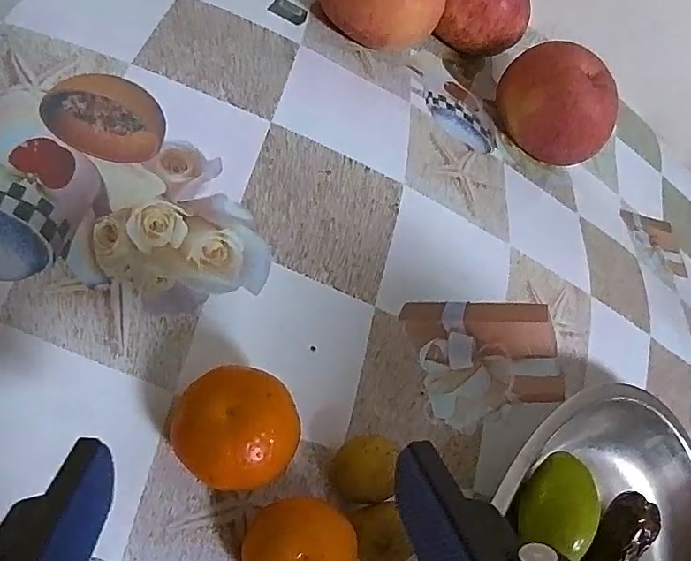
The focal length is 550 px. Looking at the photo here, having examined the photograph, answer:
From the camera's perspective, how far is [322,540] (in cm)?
15.0

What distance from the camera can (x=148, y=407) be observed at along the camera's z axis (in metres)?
0.167

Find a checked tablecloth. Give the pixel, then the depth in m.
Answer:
(327, 212), 0.227 m

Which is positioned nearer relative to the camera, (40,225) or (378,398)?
(40,225)

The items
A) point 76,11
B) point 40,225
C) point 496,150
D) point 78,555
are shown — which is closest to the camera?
point 78,555

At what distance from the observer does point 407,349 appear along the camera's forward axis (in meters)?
0.225

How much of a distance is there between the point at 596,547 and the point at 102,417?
23.9 centimetres

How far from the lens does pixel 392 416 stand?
0.693ft

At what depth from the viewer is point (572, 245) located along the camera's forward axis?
0.994 ft

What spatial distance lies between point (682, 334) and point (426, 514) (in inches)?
13.17

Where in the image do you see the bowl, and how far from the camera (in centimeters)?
[674, 476], 26.8 centimeters

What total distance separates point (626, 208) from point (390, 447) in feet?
1.017

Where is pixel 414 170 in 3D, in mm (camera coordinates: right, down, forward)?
(34, -52, 258)

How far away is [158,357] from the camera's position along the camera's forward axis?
175mm

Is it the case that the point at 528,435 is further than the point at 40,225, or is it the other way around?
the point at 528,435

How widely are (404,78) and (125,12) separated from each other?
155mm

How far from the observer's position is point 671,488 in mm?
269

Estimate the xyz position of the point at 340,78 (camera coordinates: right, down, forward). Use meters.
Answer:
(0.000, -0.102, 0.262)

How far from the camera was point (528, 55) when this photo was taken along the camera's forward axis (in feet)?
0.984
